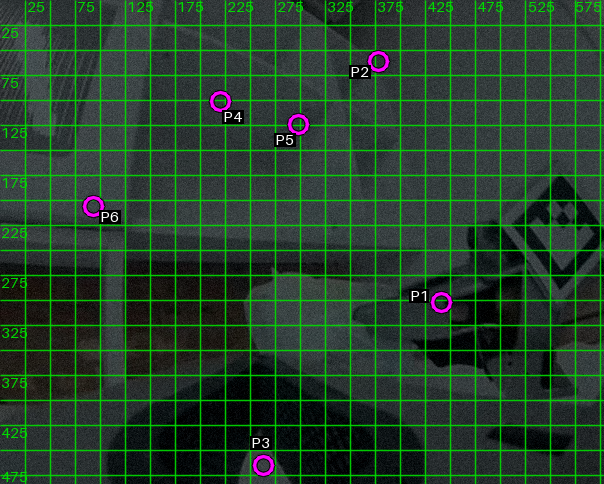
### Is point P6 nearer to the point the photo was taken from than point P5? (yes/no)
yes

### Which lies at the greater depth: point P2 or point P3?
point P2

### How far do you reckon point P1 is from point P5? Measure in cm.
approximately 54.7 cm

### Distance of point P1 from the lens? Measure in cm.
approximately 17.4 cm

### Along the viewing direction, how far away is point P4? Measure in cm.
approximately 48.2 cm

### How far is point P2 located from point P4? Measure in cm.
approximately 106.1 cm

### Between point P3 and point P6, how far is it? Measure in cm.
approximately 64.0 cm

